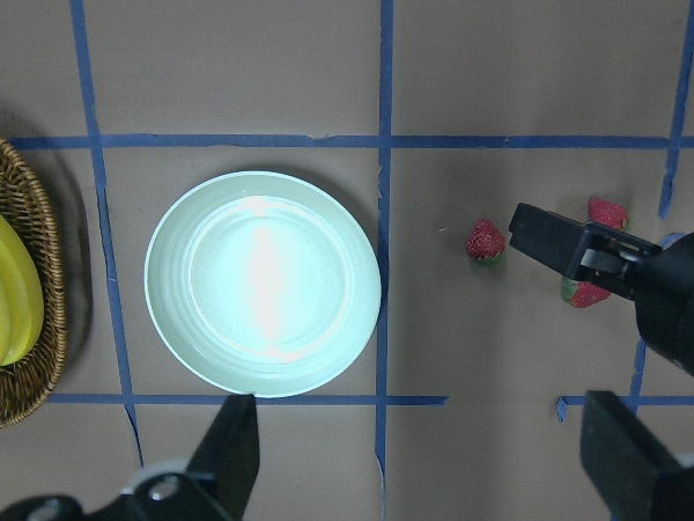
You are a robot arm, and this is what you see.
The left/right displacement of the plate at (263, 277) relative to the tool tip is 11.9 centimetres to the left.
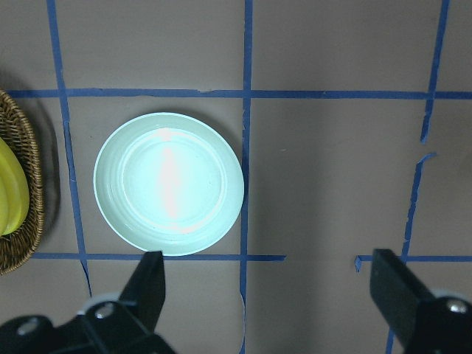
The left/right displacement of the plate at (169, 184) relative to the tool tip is 11.7 centimetres to the left.
